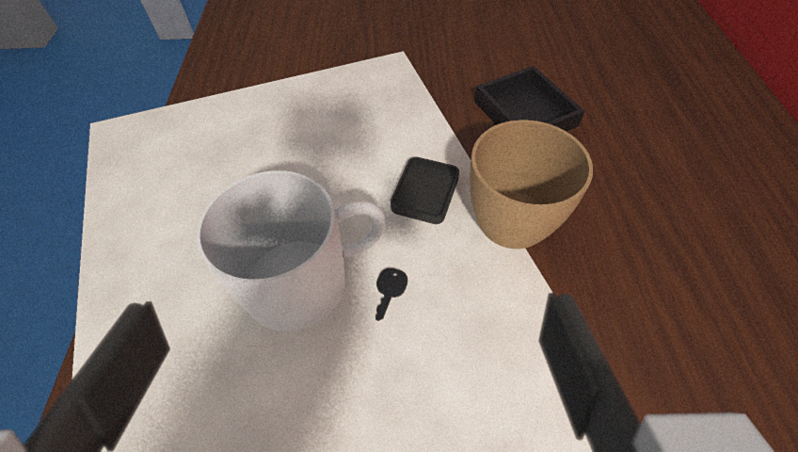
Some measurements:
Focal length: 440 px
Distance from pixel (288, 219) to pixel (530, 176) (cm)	22
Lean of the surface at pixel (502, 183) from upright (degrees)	18
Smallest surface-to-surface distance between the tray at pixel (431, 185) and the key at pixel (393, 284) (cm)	6
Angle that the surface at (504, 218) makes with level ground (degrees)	85
